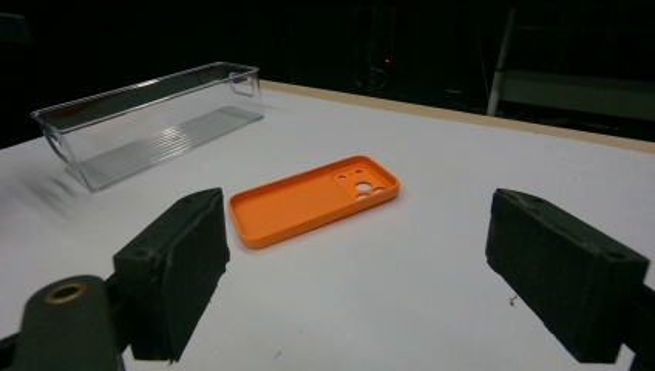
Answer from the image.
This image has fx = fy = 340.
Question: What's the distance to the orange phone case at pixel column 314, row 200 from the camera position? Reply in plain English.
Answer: The distance between the lens and the orange phone case at pixel column 314, row 200 is 0.319 metres.

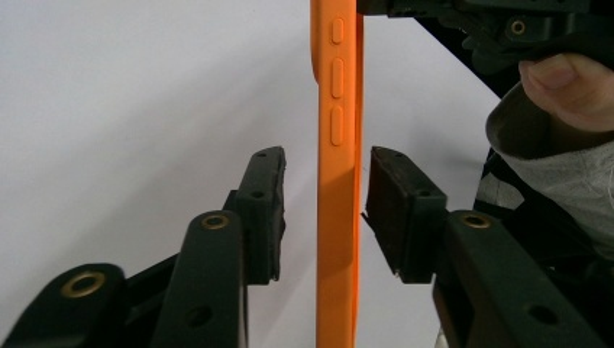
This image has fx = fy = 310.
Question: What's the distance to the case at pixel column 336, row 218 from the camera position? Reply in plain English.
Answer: The distance between the lens and the case at pixel column 336, row 218 is 0.097 metres.

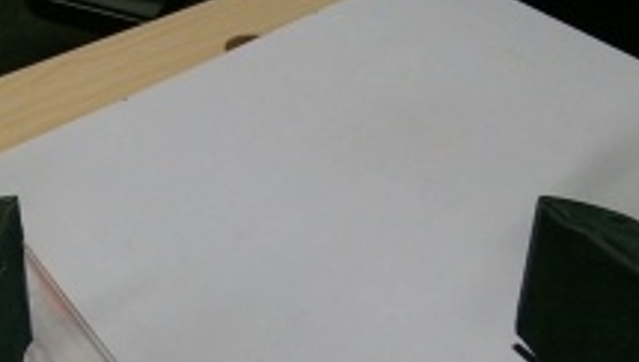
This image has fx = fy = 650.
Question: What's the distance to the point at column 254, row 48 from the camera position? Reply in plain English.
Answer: The distance between the lens and the point at column 254, row 48 is 0.515 metres.

